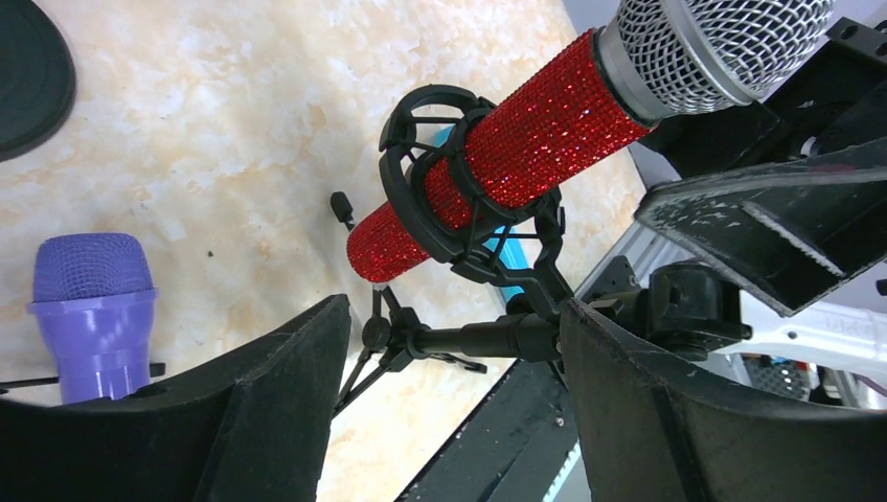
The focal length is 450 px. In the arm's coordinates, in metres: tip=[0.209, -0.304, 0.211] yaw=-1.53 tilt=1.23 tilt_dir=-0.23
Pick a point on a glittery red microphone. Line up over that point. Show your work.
Glittery red microphone: at (644, 70)
Spot straight below the gripper: (269, 342)
Gap right in the image ≈ 0.020 m
Gap up in the image ≈ 0.062 m
Image right, in the arm's axes = (cos(yaw), sin(yaw)) = (cos(-1.53), sin(-1.53)) = (0.041, -0.999)
Image up, in the arm's axes = (-sin(yaw), cos(yaw)) = (0.999, 0.041)
Move = gap right * image right + gap up * image up = 0.020 * (0.041, -0.999) + 0.062 * (0.999, 0.041) = (0.063, -0.017) m
Goal = tip + move = (0.209, -0.304) + (0.063, -0.017) = (0.272, -0.321) m
Distance to move = sqrt(0.063^2 + (-0.017)^2) = 0.065 m
Lined up already (within 0.02 m)? 0.065 >= 0.02, so no
